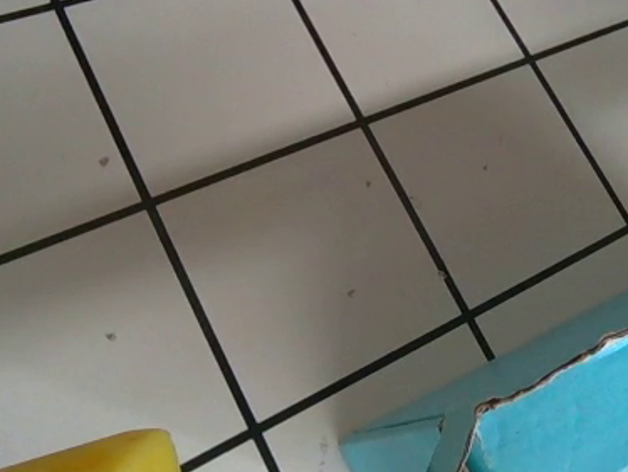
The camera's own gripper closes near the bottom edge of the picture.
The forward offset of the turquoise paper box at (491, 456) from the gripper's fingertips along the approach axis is 4cm.
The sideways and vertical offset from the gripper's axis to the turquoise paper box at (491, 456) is 2cm to the right and 4cm down.
